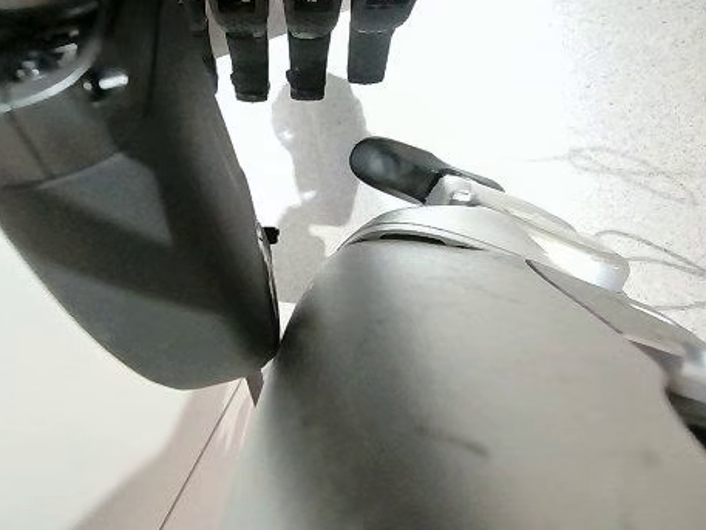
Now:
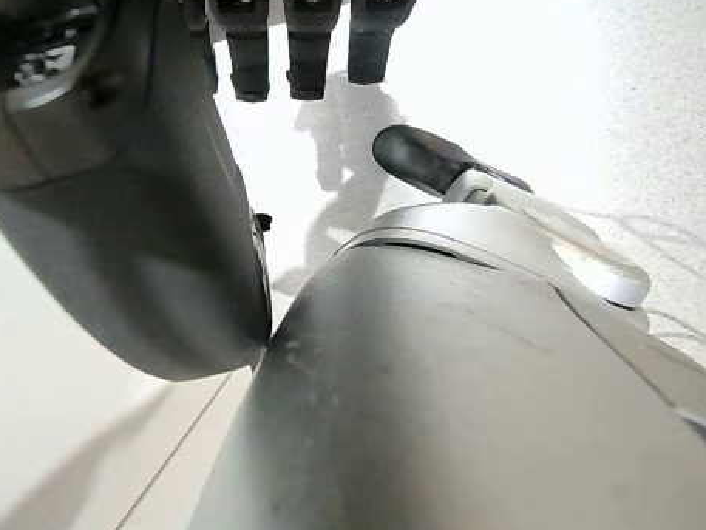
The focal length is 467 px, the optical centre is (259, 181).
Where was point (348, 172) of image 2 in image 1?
[325, 186]
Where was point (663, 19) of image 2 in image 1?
[608, 20]
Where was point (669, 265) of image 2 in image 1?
[636, 249]
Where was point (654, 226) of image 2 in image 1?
[619, 214]
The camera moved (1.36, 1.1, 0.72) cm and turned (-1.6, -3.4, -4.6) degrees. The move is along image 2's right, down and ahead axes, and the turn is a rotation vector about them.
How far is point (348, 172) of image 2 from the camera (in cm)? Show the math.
Match in image 1: (325, 186)
Lens distortion: small
With the camera's turn undone = (325, 186) rotated by (1.6, 3.4, 4.6) degrees = (353, 179)
Parallax in y = 179 − 172 = 7 px, too small to triangulate
Depth ≈ 67.0 cm
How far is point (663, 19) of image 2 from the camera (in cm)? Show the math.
Match in image 1: (608, 20)
Lens distortion: small
With the camera's turn undone = (608, 20) rotated by (1.6, 3.4, 4.6) degrees = (670, 28)
Parallax in y = 28 − 19 = 9 px, too small to triangulate
Depth ≈ 55.8 cm
